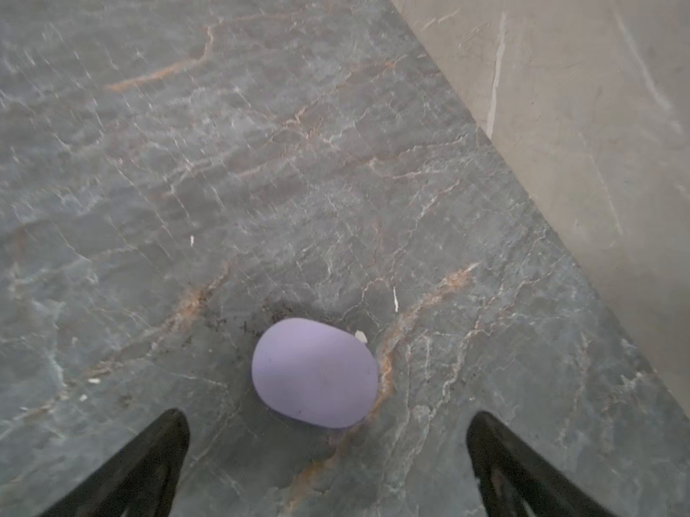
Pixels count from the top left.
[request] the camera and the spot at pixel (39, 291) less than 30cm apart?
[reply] Yes
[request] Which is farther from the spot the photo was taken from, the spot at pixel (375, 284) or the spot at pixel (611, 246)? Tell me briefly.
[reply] The spot at pixel (611, 246) lies farther out.
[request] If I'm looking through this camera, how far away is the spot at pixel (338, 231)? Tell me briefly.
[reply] I'd say 19.4cm.
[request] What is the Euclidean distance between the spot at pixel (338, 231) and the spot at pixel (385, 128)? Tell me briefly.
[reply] 10.7cm
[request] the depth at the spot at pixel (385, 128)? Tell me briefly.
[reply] 24.6cm, roughly.
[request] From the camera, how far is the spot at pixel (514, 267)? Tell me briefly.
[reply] 21.4cm or so.
